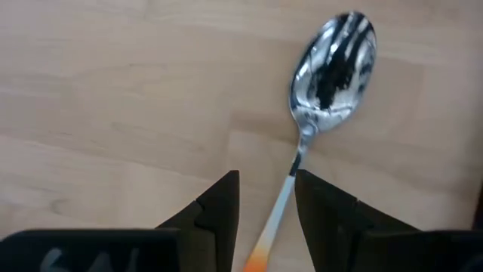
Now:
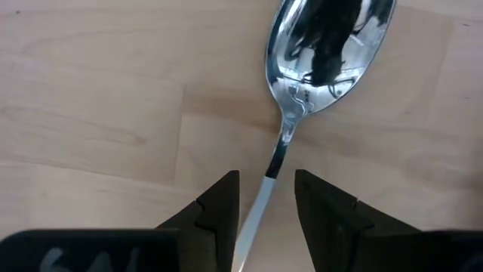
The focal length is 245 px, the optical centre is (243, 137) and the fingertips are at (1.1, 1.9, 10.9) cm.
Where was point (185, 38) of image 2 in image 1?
[234, 80]
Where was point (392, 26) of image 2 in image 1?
[375, 72]
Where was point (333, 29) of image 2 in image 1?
[334, 75]
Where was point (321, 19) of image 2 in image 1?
[326, 68]
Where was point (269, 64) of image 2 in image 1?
[291, 96]
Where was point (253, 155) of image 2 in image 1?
[280, 161]
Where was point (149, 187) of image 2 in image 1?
[202, 182]
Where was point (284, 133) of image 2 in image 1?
[301, 144]
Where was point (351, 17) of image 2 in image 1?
[349, 66]
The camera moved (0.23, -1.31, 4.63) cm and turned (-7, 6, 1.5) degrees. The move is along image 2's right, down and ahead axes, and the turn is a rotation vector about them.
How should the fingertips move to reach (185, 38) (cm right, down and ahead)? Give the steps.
Match in image 1: (234, 80)
Lens distortion: small
Corrected for the turn = (234, 80) rotated by (7, -6, -1.5) degrees = (205, 47)
Shift in x = 205 − 185 = 20 px
Pixels from centre = 205 − 243 = -38 px
Depth = (focal length × move right − pixels from centre × move ahead) ÷ shift = (245 × 0.23 − (-38) × 4.63) ÷ 20 = (56.35 − (-175.94)) ÷ 20 = 232.29 ÷ 20 = 11.6 cm
Right of the camera = (x − centre x) × depth ÷ focal length = (185 − 243) × 11.6 ÷ 245 = -2.7 cm
Down from the camera = (y − centre y) × depth ÷ focal length = (38 − 137) × 11.6 ÷ 245 = -4.7 cm
From the fingertips = (right, down, depth) − fingertips = (-2.7, -4.7, 11.6) − (1.1, 1.9, 10.9) = (-3.8, -6.6, 0.7) cm
If I closed now, would that point be between the fingertips? no
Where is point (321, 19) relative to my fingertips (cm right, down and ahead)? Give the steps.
Match in image 1: (326, 68)
Lens distortion: small
Corrected for the turn = (326, 68) rotated by (7, -6, -1.5) degrees = (299, 35)
Shift in x = 299 − 321 = -22 px
Pixels from centre = 299 − 243 = 56 px
Depth = (focal length × move right − pixels from centre × move ahead) ÷ shift = (245 × 0.23 − 56 × 4.63) ÷ (-22) = (56.35 − 259.28) ÷ (-22) = -202.93 ÷ (-22) = 9.2 cm
Right of the camera = (x − centre x) × depth ÷ focal length = (321 − 243) × 9.2 ÷ 245 = 2.9 cm
Down from the camera = (y − centre y) × depth ÷ focal length = (19 − 137) × 9.2 ÷ 245 = -4.4 cm
From the fingertips = (right, down, depth) − fingertips = (2.9, -4.4, 9.2) − (1.1, 1.9, 10.9) = (1.8, -6.3, -1.7) cm
If I closed now, would that point be between the fingertips? no
